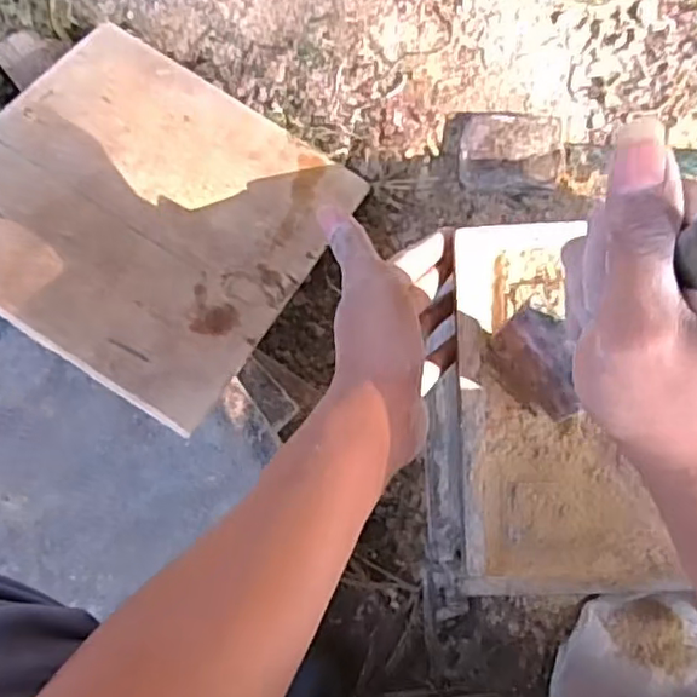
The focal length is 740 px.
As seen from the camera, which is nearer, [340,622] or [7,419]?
[7,419]

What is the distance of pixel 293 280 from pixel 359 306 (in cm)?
17.3

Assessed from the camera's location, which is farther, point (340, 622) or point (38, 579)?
point (340, 622)

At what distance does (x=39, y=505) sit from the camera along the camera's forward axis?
1.642ft

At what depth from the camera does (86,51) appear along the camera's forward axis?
1.900 ft

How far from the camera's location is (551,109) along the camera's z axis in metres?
0.622

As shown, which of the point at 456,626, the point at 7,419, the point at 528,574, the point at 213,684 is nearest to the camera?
the point at 213,684

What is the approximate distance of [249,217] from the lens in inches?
21.73

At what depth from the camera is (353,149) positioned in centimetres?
60.8

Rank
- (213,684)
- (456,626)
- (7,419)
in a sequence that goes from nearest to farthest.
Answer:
(213,684)
(7,419)
(456,626)

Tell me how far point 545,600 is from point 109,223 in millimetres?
439

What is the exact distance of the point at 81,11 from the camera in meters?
0.603

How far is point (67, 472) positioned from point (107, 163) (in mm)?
220

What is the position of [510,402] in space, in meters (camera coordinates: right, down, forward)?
(0.097, 0.036, 0.465)

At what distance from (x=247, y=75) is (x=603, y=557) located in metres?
0.448

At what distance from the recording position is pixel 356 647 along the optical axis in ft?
1.944

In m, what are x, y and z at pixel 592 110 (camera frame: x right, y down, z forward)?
(0.185, -0.179, 0.622)

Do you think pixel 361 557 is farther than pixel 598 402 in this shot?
Yes

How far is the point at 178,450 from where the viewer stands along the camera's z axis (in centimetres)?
51.3

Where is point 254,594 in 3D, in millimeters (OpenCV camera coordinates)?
(-38, 99, 285)

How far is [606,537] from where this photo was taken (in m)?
0.467

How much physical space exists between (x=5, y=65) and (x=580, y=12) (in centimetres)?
44.8

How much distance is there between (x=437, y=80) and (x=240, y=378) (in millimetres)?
286
